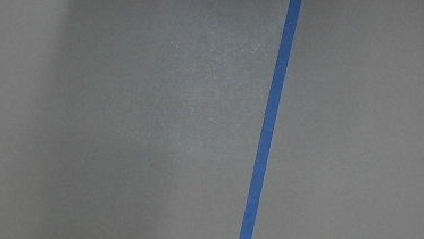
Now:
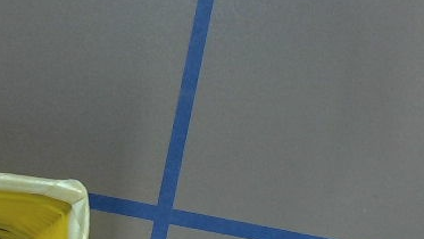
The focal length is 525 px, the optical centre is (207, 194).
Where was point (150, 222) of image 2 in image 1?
out of view
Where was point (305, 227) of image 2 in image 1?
out of view
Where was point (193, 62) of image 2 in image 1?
[245, 238]
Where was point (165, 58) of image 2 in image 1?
[222, 235]
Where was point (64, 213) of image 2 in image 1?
out of view
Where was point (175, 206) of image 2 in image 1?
out of view
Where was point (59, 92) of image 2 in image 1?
out of view
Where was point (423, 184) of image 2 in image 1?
out of view
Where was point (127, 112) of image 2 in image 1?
out of view
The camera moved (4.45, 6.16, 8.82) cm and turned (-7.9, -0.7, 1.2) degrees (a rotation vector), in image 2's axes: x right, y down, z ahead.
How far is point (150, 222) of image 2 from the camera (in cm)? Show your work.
Match in image 1: out of view, so can't triangulate
Depth by eye ≈ 33.5 cm
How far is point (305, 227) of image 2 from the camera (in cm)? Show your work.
Match in image 1: out of view, so can't triangulate
Depth by eye ≈ 34.0 cm
